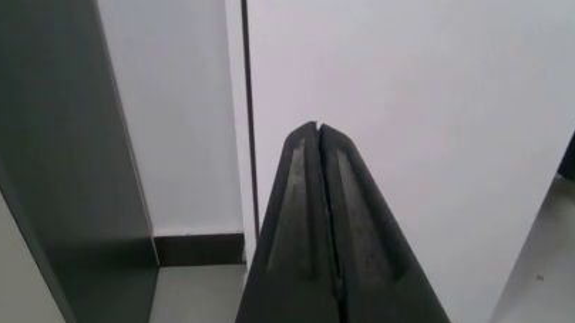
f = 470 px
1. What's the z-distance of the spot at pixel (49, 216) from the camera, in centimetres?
41.9 centimetres
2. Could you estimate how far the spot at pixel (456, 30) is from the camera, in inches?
11.7 inches
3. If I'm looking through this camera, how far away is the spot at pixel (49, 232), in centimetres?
41.8 centimetres
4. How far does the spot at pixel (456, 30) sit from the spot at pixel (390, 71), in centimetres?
4.7 centimetres
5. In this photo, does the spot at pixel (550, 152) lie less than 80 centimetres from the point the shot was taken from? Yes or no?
yes
